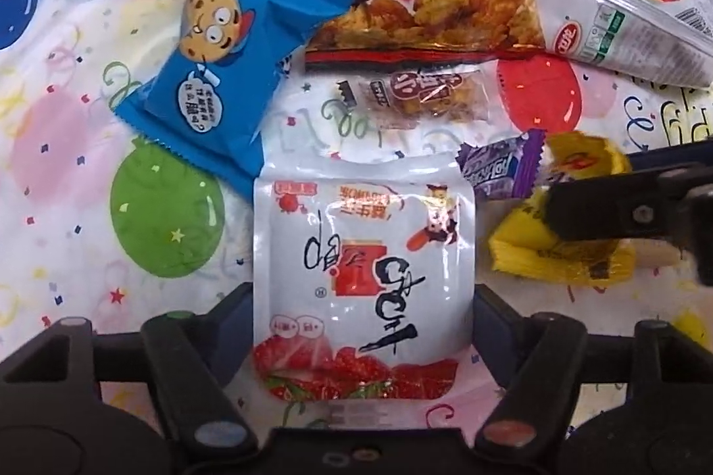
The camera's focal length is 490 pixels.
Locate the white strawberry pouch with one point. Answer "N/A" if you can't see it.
(x=363, y=271)
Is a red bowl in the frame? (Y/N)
N
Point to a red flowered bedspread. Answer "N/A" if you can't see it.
N/A
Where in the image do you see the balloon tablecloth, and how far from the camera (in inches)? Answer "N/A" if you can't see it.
(x=16, y=139), 6.7 in
